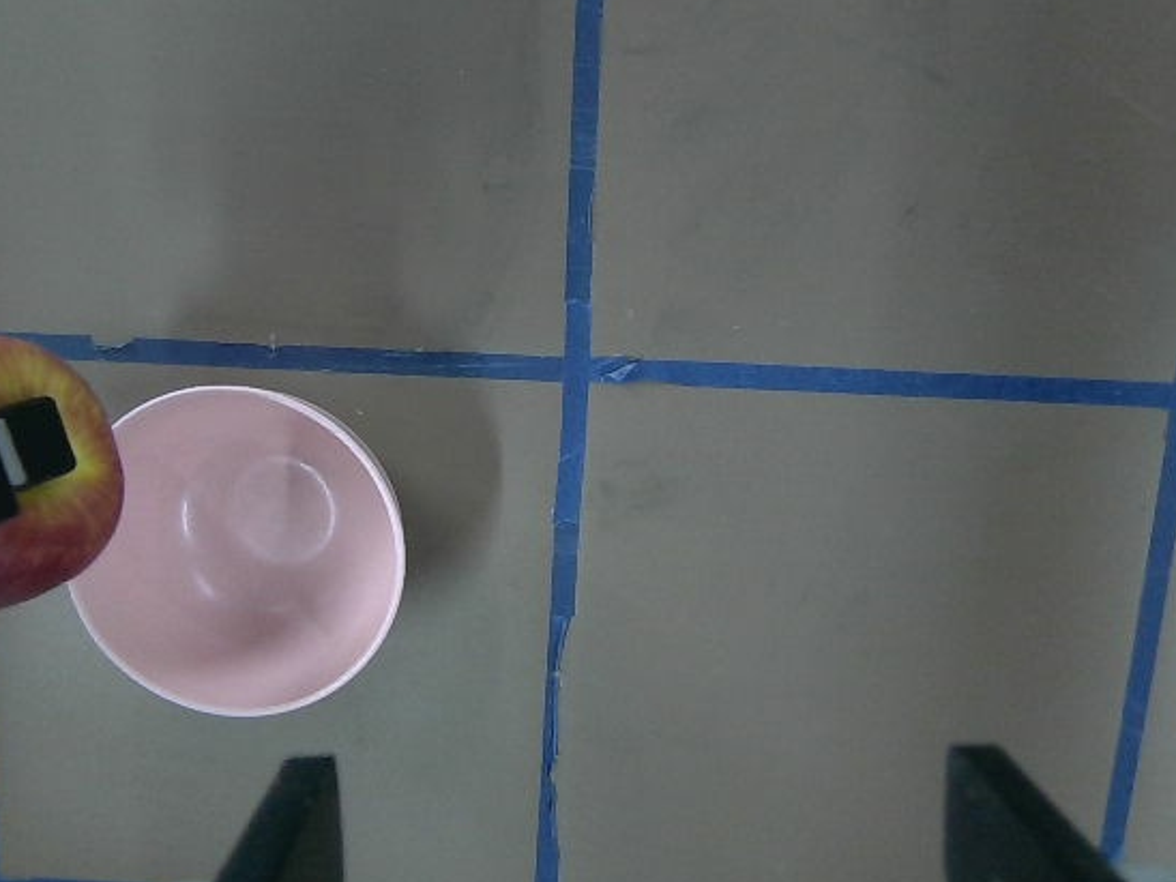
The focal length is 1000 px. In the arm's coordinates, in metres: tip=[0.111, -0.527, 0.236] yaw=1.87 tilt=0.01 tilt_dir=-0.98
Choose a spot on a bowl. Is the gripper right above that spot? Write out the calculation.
Bowl: pixel (241, 593)
Spot straight below the gripper: (605, 497)
Error right in the image ~ -0.148 m
Error up in the image ~ -0.037 m
Image right, in the arm's axes = (cos(yaw), sin(yaw)) = (cos(1.87), sin(1.87)) = (-0.295, 0.956)
Image up, in the arm's axes = (-sin(yaw), cos(yaw)) = (-0.956, -0.295)
Move = error right * image right + error up * image up = -0.148 * (-0.295, 0.956) + (-0.037) * (-0.956, -0.295) = (0.079, -0.131) m
New position = tip + move = (0.111, -0.527) + (0.079, -0.131) = (0.190, -0.658) m
Distance to move = sqrt(0.079**2 + (-0.131)**2) = 0.153 m
Lined up (within 0.02 m)? 0.153 >= 0.02, so no
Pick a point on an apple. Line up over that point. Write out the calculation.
Apple: pixel (31, 552)
Spot straight below the gripper: (605, 497)
Error right in the image ~ -0.151 m
Error up in the image ~ 0.015 m (measured parallel to the ground, though from here the point appears below the landing spot)
Image right, in the arm's axes = (cos(yaw), sin(yaw)) = (cos(1.87), sin(1.87)) = (-0.295, 0.956)
Image up, in the arm's axes = (-sin(yaw), cos(yaw)) = (-0.956, -0.295)
Move = error right * image right + error up * image up = -0.151 * (-0.295, 0.956) + 0.015 * (-0.956, -0.295) = (0.030, -0.149) m
New position = tip + move = (0.111, -0.527) + (0.030, -0.149) = (0.141, -0.676) m
Distance to move = sqrt(0.030**2 + (-0.149)**2) = 0.152 m
Lined up before moving (within 0.02 m)? 0.152 >= 0.02, so no
